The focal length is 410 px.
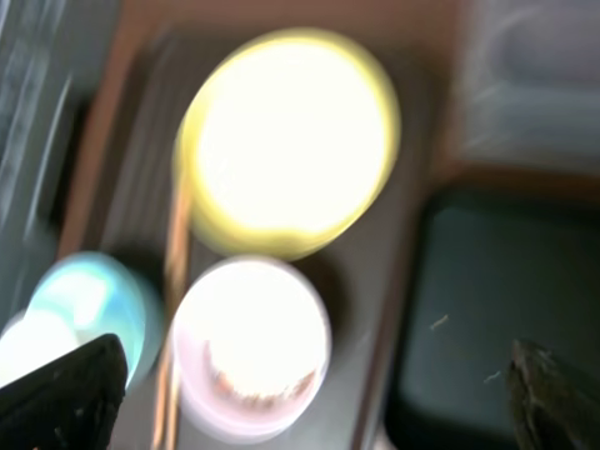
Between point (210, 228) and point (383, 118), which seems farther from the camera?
point (210, 228)

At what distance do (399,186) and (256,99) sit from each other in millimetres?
147

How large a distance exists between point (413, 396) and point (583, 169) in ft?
0.678

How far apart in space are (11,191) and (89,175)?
6.8 cm

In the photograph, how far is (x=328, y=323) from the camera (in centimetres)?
32.1

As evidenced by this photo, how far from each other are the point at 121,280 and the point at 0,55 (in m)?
0.214

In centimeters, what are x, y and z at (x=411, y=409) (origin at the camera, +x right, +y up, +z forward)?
(8.3, -13.6, 29.7)

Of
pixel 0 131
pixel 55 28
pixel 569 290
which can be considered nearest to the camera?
pixel 569 290

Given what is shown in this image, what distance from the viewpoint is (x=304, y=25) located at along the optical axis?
367 mm

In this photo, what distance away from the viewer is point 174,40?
404mm

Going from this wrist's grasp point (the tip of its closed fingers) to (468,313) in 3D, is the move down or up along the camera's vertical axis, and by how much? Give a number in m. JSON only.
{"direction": "down", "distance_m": 0.030}

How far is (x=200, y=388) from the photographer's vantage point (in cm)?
32.7

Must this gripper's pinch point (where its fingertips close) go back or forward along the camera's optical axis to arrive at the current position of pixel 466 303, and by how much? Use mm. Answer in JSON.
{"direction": "forward", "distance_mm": 200}

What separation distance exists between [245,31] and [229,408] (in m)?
0.332

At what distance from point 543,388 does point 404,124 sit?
279 mm

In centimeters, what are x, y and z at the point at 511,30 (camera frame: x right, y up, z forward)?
(16.6, 15.3, 31.1)

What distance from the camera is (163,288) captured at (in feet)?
1.206

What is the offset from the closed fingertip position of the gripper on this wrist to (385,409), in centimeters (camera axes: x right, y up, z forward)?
(6.1, -10.2, 20.3)

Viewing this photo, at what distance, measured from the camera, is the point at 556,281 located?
0.280m

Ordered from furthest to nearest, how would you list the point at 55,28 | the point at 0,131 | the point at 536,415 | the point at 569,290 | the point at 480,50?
the point at 55,28
the point at 0,131
the point at 480,50
the point at 569,290
the point at 536,415

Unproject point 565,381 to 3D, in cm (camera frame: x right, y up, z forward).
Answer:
(4.8, -2.8, 7.1)

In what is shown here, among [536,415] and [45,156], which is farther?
[45,156]

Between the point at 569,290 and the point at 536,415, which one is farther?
the point at 569,290

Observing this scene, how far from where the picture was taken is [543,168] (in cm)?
29.3

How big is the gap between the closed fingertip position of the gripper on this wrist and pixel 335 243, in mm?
236

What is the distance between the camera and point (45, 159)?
388 millimetres

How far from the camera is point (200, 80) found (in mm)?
388
